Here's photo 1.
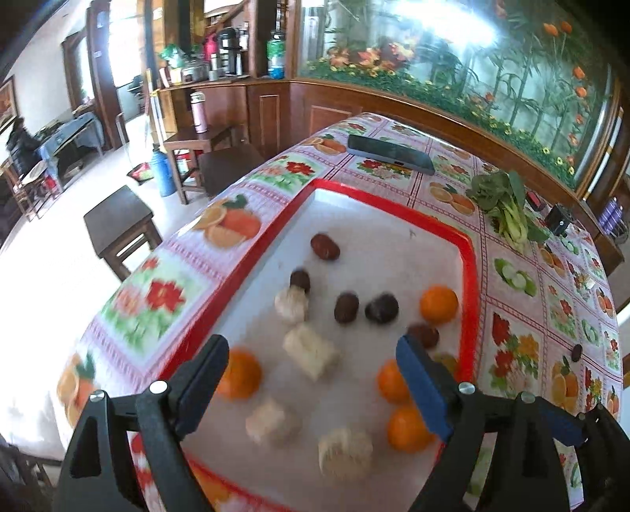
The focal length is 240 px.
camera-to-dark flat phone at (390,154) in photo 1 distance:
14.9 in
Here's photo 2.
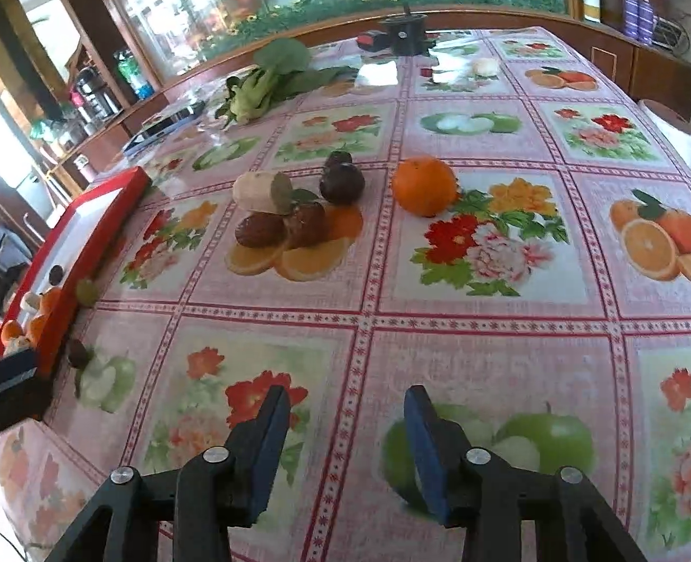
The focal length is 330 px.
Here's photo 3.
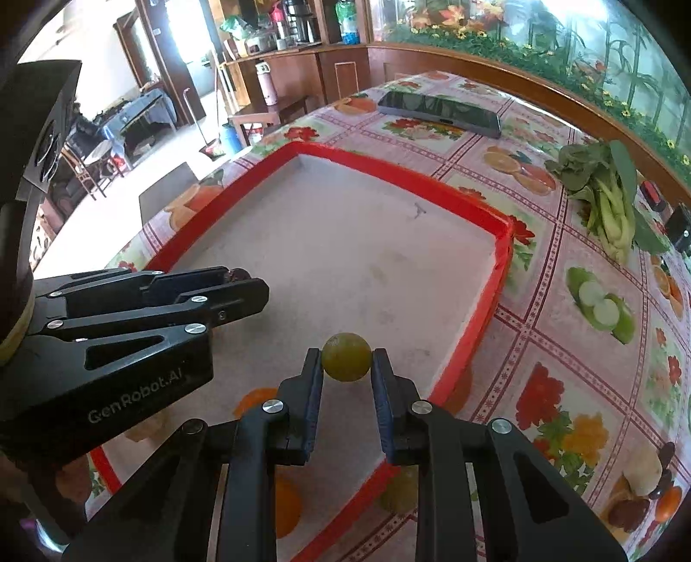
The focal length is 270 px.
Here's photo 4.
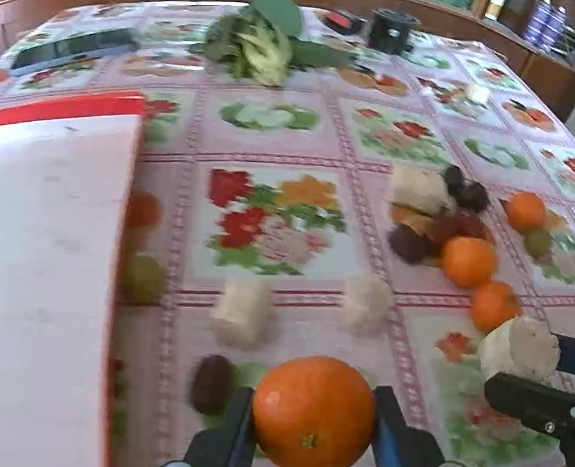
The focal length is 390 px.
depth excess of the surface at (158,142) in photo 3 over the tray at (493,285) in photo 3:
94.3 in
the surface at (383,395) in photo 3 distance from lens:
3.5 in
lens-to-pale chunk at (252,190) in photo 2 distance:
7.9 in
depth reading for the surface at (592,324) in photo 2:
4.6 in
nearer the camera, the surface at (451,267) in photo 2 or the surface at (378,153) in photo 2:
the surface at (451,267) in photo 2
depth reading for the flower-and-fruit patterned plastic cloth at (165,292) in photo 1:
7.6 in
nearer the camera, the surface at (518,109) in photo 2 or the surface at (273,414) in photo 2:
the surface at (273,414) in photo 2
